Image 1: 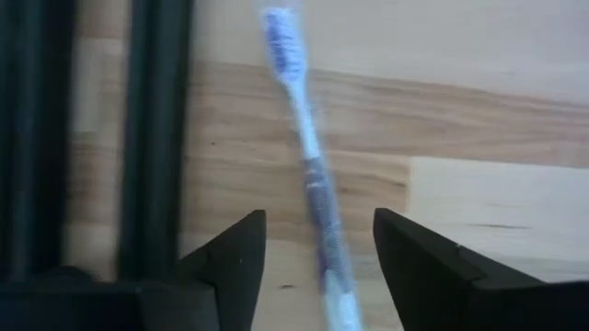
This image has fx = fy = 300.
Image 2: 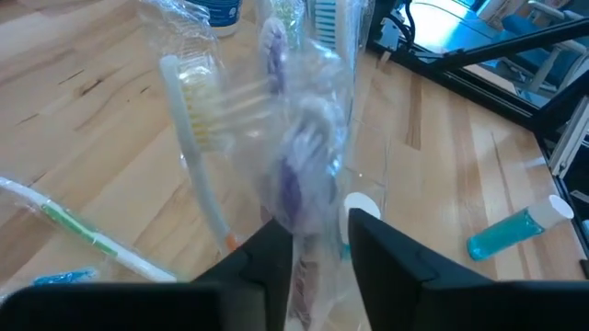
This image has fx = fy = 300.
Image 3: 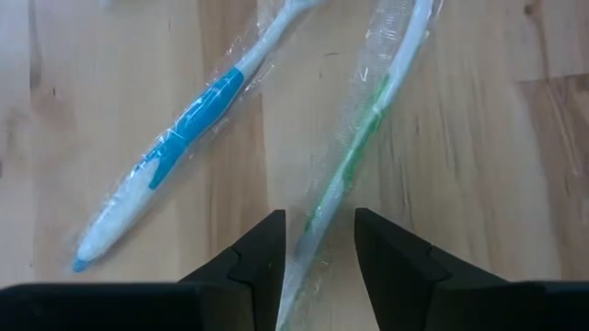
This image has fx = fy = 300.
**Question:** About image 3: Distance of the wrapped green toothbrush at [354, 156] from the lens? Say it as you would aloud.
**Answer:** one hundred ten millimetres

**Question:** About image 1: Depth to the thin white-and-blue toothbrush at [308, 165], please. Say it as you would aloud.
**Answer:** one hundred thirty-nine millimetres

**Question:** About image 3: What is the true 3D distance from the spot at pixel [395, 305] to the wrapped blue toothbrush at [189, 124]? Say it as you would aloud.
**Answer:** ninety-eight millimetres

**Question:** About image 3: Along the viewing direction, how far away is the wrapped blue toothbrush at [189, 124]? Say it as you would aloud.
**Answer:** one hundred twenty-one millimetres

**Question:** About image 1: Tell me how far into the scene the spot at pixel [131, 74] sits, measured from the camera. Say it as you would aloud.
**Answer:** one hundred twenty-seven millimetres

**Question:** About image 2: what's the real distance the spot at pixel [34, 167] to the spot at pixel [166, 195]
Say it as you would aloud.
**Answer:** ninety-three millimetres

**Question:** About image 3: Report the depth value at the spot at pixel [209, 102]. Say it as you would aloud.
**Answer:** one hundred nineteen millimetres

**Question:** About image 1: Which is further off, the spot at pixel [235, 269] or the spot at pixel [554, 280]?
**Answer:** the spot at pixel [554, 280]

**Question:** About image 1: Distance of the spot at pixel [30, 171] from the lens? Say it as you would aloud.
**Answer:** one hundred twenty-three millimetres

